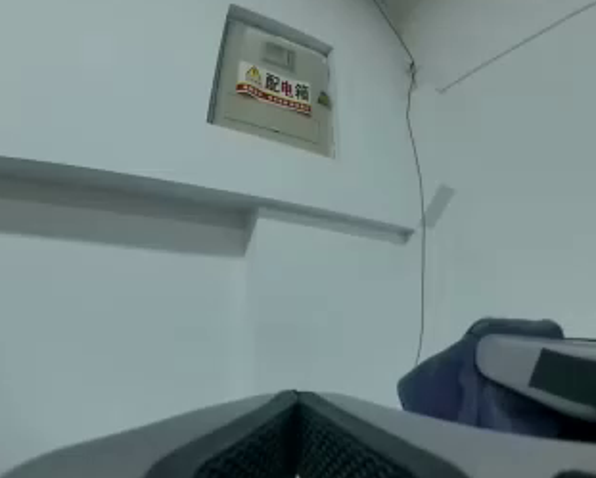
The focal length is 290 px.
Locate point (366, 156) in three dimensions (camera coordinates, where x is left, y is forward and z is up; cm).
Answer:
(-25.4, 103.4, 30.6)

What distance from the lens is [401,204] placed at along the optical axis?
1083 millimetres

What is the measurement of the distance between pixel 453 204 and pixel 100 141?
3.848ft

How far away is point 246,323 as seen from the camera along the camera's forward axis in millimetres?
847

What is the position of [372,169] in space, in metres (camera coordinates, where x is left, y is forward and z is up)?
(-0.275, 1.034, 0.256)

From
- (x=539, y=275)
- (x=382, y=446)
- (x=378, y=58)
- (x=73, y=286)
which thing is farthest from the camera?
(x=378, y=58)

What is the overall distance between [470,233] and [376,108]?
61.6 centimetres

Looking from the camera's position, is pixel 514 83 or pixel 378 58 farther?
pixel 378 58

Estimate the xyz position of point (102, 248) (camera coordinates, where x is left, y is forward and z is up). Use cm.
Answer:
(54.7, 71.9, -2.4)

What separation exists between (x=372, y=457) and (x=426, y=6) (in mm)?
1792

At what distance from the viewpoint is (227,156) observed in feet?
2.518

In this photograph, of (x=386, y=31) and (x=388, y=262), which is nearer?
(x=388, y=262)

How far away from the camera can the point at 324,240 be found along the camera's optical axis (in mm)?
948

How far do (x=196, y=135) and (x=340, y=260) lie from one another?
0.593 metres

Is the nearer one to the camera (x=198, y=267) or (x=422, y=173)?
(x=198, y=267)

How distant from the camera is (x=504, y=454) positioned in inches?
2.12

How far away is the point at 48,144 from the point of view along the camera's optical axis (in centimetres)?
54.5

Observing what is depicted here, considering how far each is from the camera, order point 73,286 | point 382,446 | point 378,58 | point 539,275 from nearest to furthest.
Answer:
point 382,446 → point 73,286 → point 539,275 → point 378,58

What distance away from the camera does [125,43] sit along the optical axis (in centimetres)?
66.7

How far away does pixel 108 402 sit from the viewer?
65.4cm

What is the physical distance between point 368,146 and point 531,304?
30.85 inches

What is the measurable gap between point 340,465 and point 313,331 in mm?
829

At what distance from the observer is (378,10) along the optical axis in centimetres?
130.1
